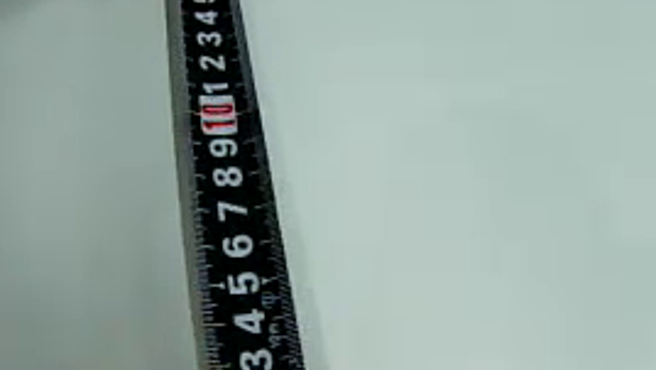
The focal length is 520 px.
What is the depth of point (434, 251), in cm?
14.1
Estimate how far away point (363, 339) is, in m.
0.134
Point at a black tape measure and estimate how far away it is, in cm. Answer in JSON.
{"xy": [248, 327], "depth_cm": 11.6}
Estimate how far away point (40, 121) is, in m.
0.160
